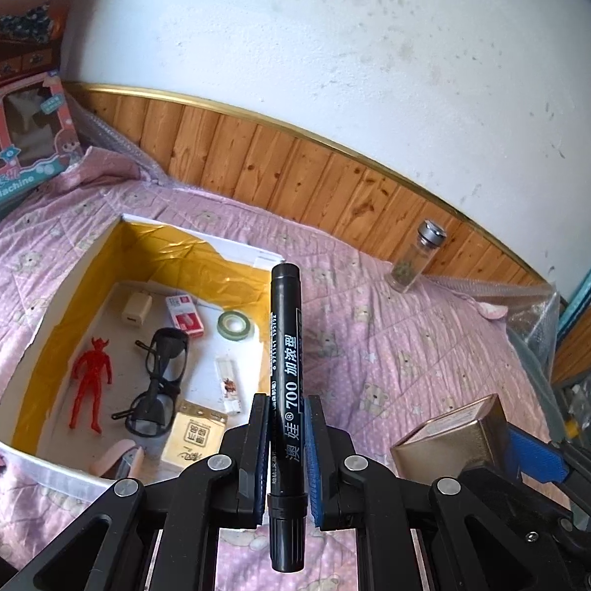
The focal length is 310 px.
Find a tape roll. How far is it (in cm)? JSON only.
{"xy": [235, 323], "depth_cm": 43.6}
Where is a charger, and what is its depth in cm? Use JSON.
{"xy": [135, 307], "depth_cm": 36.8}
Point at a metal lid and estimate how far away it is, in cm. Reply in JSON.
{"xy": [431, 233], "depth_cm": 60.8}
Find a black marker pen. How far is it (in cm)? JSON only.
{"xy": [284, 352], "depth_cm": 12.6}
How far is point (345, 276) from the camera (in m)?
0.655
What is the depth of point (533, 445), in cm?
10.7
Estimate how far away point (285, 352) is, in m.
0.126
